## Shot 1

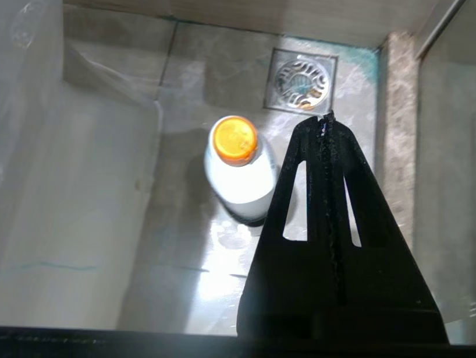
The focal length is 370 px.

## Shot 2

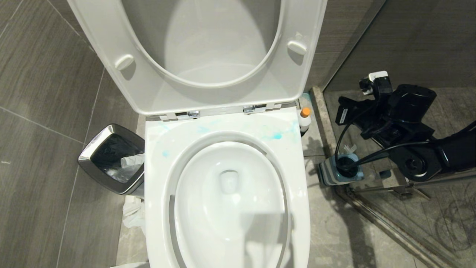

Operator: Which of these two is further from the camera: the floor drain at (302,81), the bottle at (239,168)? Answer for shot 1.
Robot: floor drain
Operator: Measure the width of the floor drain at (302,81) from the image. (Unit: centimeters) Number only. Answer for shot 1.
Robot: 10.4
